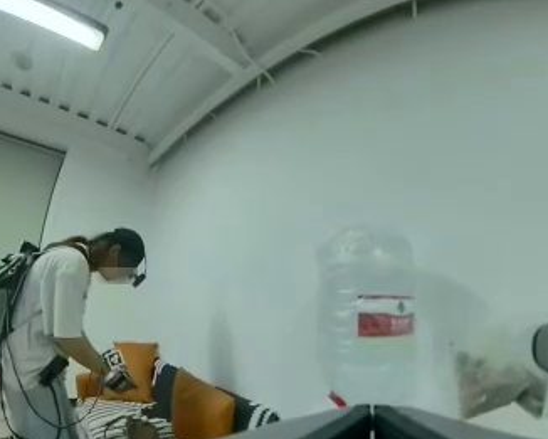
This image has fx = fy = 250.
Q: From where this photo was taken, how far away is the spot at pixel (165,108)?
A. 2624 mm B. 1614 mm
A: A
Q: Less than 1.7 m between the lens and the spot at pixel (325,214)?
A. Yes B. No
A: A
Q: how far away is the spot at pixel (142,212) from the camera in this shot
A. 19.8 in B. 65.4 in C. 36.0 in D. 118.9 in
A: D
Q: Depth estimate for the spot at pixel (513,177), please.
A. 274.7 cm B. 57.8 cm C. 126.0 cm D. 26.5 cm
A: B
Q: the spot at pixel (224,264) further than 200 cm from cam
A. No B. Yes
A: A
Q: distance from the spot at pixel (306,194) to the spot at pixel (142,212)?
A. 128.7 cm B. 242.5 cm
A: B
